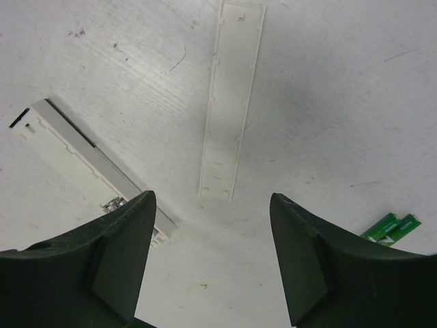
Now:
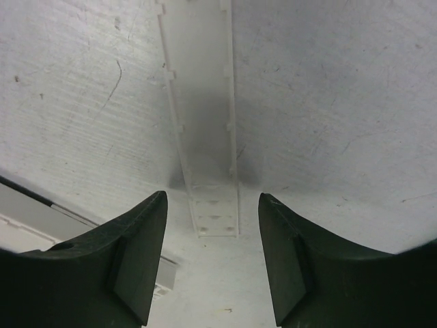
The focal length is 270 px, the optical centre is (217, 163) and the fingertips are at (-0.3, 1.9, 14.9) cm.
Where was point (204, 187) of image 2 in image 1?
[216, 150]
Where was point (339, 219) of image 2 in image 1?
[307, 195]
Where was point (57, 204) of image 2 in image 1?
[98, 148]
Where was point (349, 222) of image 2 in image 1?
[313, 200]
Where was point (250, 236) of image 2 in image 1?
[240, 202]
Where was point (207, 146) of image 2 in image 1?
[226, 117]
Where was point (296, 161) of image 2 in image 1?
[282, 139]
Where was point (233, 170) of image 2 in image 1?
[239, 140]
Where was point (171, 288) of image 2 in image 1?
[167, 240]
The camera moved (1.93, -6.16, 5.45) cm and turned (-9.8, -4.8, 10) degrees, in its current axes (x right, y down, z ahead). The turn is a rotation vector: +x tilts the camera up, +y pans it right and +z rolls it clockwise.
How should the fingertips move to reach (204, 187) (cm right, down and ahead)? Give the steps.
Match in image 1: (216, 150)
Lens distortion: small
With the camera's turn undone = (216, 150) rotated by (9.8, 4.8, -10) degrees = (232, 101)
Disparity in y = 101 - 187 = -86 px
Pixels from centre = 101 - 163 = -62 px
Depth = (focal length · move down - pixels from centre · move ahead) / disparity = (270 · (-6.16) - (-62) · 5.45) / (-86) = (-1663.2 - (-337.9)) / (-86) = -1325.3 / (-86) = 15.4 cm
Right of the camera = (x - centre x) · depth / focal length = (204 - 217) · 15.4 / 270 = -0.7 cm
Down from the camera = (y - centre y) · depth / focal length = (187 - 163) · 15.4 / 270 = 1.4 cm
Offset = (right, down, depth) - fingertips = (-0.7, 1.4, 15.4) - (-0.3, 1.9, 14.9) = (-0.4, -0.5, 0.5) cm
Would closing now pinch that exact spot? maybe
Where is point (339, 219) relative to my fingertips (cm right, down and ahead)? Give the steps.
Match in image 1: (307, 195)
Lens distortion: small
With the camera's turn undone = (307, 195) rotated by (9.8, 4.8, -10) degrees = (333, 131)
Disparity in y = 131 - 219 = -88 px
Pixels from centre = 131 - 163 = -32 px
Depth = (focal length · move down - pixels from centre · move ahead) / disparity = (270 · (-6.16) - (-32) · 5.45) / (-88) = (-1663.2 - (-174.4)) / (-88) = -1488.8 / (-88) = 16.9 cm
Right of the camera ≈ 7.8 cm
Down from the camera ≈ 3.5 cm
Offset = (right, down, depth) - fingertips = (7.8, 3.5, 16.9) - (-0.3, 1.9, 14.9) = (8.1, 1.6, 2.0) cm
Would closing now pinch that exact spot? no
